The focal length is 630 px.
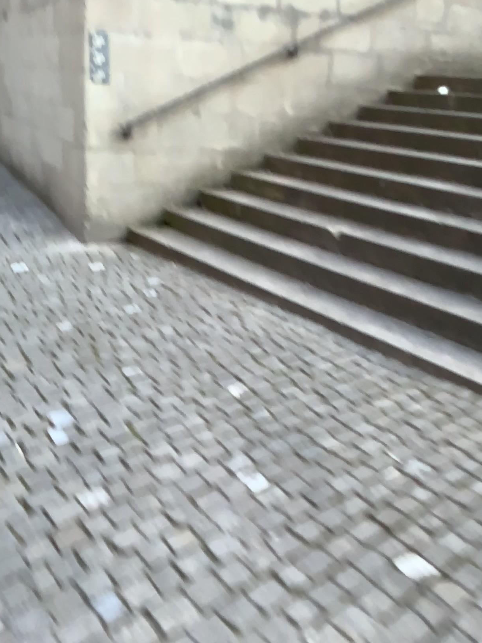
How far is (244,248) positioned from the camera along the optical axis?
4608mm

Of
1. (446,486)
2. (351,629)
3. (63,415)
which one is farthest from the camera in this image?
(63,415)

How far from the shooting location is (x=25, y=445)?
2.42m

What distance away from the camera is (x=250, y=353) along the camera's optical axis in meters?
3.33

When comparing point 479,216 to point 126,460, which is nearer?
point 126,460

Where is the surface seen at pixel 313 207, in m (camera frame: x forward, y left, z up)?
(5.00, -0.58, 0.91)

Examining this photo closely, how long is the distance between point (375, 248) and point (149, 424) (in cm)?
224

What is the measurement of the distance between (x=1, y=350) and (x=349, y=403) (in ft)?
5.93

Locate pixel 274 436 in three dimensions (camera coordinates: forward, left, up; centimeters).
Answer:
(255, -14, -47)

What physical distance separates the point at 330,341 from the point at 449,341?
0.62m

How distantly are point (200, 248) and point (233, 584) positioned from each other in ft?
10.6

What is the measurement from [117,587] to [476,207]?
3.51 metres

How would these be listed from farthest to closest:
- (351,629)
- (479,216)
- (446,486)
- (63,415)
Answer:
(479,216) → (63,415) → (446,486) → (351,629)

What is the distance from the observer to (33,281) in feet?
14.2

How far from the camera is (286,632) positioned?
1659mm

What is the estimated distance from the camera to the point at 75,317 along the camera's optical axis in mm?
3750

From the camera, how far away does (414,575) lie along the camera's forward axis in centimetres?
185

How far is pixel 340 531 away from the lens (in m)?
2.02

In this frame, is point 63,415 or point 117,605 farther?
point 63,415

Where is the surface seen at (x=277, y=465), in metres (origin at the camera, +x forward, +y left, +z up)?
(2.35, -0.14, -0.54)

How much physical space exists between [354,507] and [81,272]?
303 cm

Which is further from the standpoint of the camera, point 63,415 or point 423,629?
point 63,415

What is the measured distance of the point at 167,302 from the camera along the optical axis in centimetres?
407
